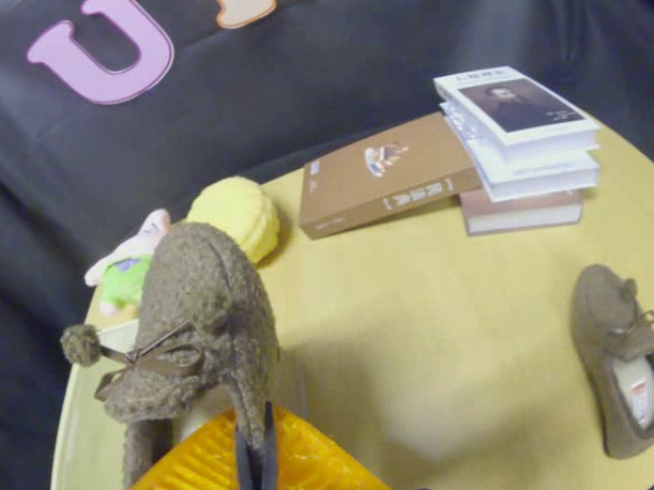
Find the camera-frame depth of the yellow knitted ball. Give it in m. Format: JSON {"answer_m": 0.482}
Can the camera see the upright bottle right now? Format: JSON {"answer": false}
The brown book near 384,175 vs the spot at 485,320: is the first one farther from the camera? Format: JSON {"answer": true}
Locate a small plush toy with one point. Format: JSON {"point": [122, 272]}
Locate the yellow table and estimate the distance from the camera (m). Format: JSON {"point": [455, 379], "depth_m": 0.328}
